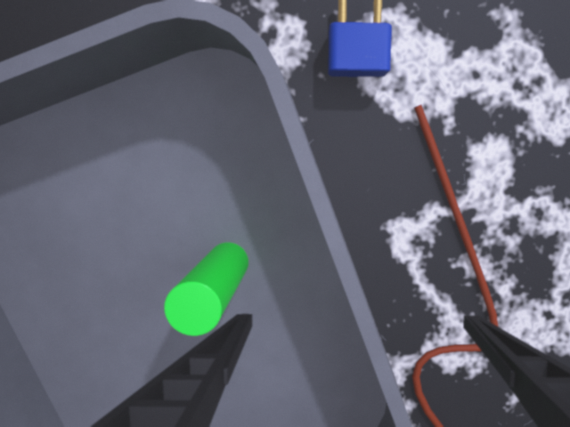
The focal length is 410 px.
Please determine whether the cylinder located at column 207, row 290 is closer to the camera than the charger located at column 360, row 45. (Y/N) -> Y
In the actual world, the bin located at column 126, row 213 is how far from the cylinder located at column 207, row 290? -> 10.2cm
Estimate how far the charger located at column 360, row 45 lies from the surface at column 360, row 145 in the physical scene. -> 5.5cm
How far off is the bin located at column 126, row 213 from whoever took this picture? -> 25.3cm
